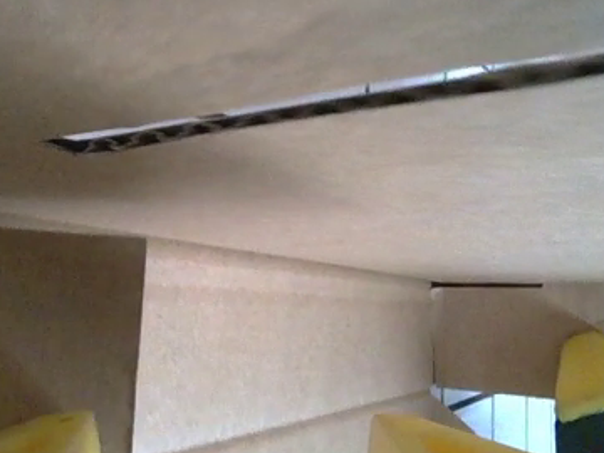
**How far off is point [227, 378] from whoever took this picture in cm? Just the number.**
18.0

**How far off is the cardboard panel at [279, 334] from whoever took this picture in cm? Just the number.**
20.4

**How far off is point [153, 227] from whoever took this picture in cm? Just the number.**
14.2

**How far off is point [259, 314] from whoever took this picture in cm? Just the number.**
19.4

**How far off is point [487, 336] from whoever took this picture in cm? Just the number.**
31.7

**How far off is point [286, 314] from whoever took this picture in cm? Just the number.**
20.8

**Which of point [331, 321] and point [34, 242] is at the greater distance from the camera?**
point [331, 321]

